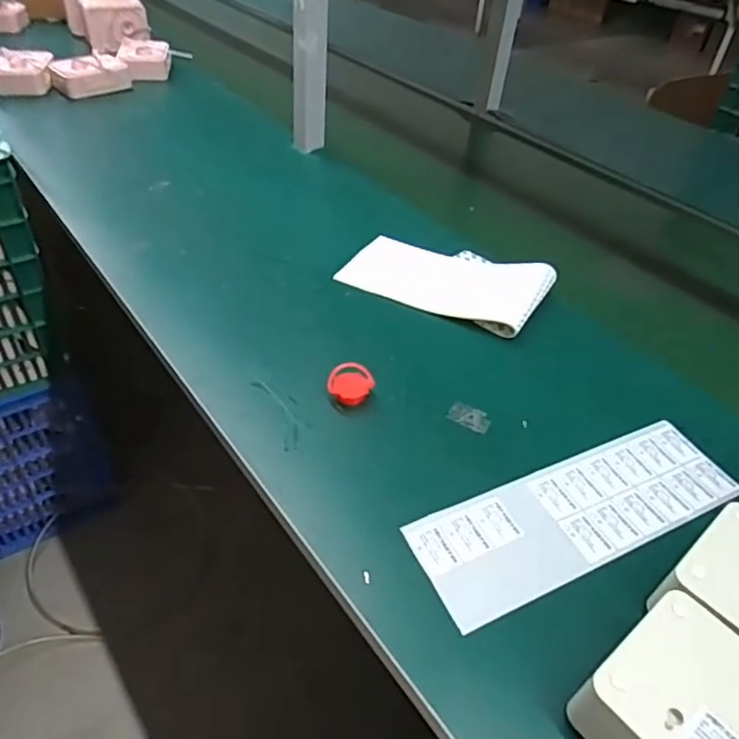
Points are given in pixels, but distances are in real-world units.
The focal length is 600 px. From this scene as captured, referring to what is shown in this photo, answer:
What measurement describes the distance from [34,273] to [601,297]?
798 mm

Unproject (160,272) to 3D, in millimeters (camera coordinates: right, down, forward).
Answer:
(-243, -114, 698)

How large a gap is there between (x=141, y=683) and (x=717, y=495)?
0.961 meters

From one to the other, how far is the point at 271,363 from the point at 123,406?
608 millimetres

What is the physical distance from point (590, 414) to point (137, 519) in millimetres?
889

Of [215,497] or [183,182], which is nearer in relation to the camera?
[183,182]

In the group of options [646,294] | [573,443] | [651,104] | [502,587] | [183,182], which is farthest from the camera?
[651,104]

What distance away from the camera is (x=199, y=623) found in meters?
1.051

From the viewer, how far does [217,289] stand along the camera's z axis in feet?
2.282

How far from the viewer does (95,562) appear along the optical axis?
1130mm

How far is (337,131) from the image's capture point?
1139 millimetres

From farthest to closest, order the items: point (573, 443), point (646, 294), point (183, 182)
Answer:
point (183, 182) > point (646, 294) > point (573, 443)

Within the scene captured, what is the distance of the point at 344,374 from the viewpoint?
0.584m

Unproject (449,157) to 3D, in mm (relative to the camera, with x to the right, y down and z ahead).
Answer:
(169, -445, 1258)

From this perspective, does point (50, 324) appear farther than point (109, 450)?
No

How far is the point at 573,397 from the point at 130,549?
0.888m

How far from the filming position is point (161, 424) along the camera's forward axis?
1134 millimetres

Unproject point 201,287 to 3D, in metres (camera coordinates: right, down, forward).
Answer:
(-0.195, -0.095, 0.694)

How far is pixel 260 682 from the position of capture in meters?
1.000

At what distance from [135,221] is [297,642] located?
28.33 inches

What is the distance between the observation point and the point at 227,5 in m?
2.003

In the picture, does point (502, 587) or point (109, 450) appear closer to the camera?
point (502, 587)

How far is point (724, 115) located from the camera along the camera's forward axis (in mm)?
1524
